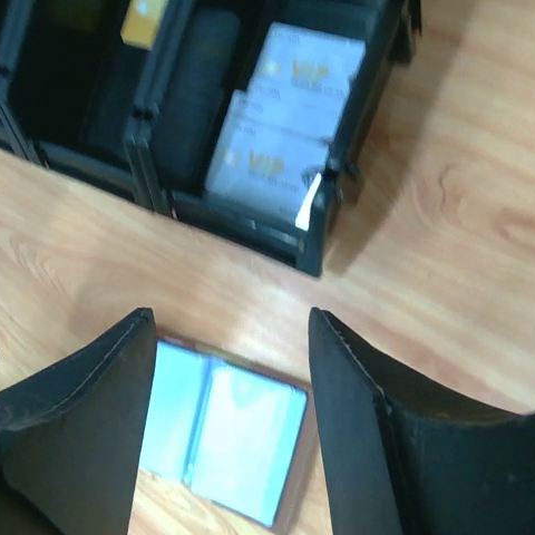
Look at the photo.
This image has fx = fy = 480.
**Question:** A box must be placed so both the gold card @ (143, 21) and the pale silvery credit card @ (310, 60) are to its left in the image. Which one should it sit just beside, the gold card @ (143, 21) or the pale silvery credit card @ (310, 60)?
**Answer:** the pale silvery credit card

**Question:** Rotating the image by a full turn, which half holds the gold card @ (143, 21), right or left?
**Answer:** left

